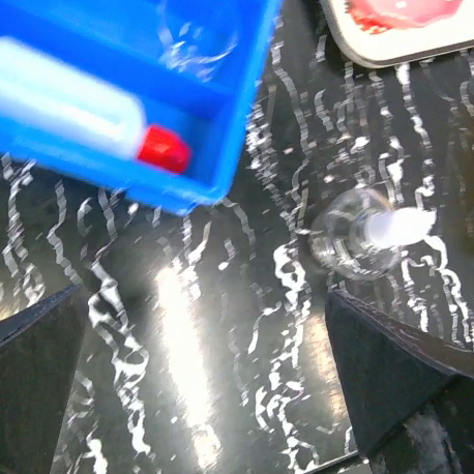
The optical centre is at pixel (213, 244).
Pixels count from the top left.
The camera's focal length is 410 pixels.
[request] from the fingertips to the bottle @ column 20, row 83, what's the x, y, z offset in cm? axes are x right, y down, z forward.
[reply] (-12.5, -12.5, 11.2)
